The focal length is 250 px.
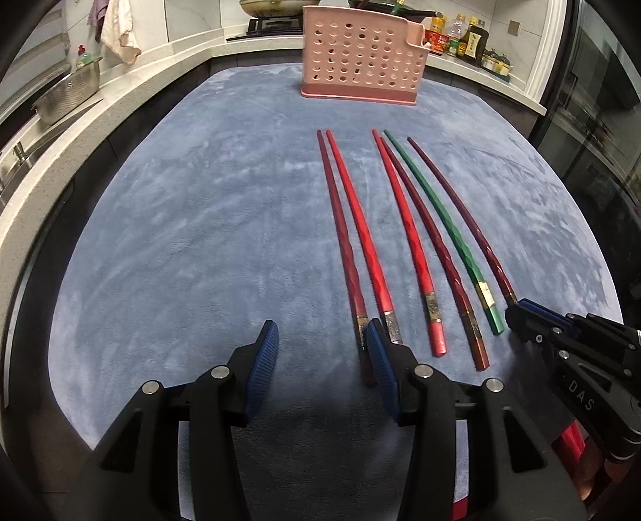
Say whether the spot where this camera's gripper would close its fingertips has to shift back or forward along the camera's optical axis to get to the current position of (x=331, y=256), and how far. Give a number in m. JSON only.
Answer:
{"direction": "forward", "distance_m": 0.029}

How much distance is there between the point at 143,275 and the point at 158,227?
0.044 meters

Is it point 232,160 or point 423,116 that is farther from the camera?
point 423,116

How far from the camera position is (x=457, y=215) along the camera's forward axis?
0.189 m

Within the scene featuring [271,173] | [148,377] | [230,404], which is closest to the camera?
[230,404]

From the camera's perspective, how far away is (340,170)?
204mm

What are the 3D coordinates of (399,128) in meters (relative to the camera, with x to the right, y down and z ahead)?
(0.097, -0.162, 0.264)

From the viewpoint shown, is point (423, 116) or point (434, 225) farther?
point (423, 116)

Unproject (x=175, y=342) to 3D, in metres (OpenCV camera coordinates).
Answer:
(-0.087, 0.049, 0.123)

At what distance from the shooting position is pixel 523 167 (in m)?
0.263

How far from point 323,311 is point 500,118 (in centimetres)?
60.0

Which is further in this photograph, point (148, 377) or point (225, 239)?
point (225, 239)

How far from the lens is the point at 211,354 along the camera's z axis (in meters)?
0.121

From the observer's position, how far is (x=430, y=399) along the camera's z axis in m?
0.061

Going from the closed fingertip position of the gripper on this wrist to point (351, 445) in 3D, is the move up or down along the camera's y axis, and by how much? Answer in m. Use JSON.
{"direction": "down", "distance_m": 0.060}

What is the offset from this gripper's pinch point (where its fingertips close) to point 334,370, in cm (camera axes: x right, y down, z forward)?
(0.7, 2.4, -0.9)

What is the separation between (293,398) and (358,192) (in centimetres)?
15.6

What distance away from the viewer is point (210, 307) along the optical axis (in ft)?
0.447

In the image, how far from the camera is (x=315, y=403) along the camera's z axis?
0.366ft

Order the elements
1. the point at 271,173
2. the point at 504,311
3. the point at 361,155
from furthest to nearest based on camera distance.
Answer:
1. the point at 361,155
2. the point at 271,173
3. the point at 504,311

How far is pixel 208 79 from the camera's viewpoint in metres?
0.380

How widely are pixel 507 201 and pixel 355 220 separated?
7.28 inches

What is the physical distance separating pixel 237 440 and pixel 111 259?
169mm

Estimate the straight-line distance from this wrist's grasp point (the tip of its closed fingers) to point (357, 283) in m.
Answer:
0.035

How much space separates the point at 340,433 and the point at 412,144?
27.6 centimetres

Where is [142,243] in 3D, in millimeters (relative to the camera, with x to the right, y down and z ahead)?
(-141, -13, 158)

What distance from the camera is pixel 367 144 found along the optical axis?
0.234 m
